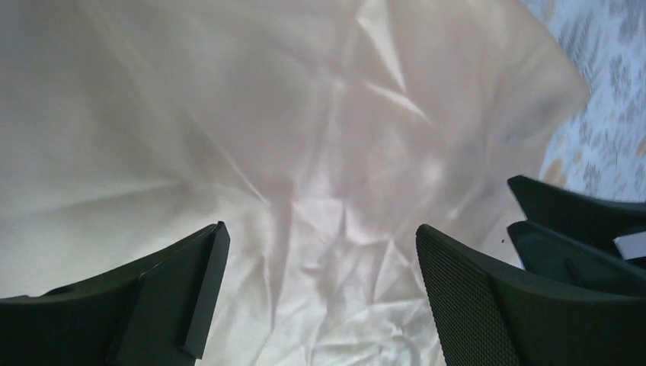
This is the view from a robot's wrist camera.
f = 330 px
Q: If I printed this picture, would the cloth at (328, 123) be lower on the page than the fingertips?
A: no
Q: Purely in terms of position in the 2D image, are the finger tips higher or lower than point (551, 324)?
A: higher
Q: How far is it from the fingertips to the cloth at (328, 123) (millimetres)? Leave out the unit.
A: 60
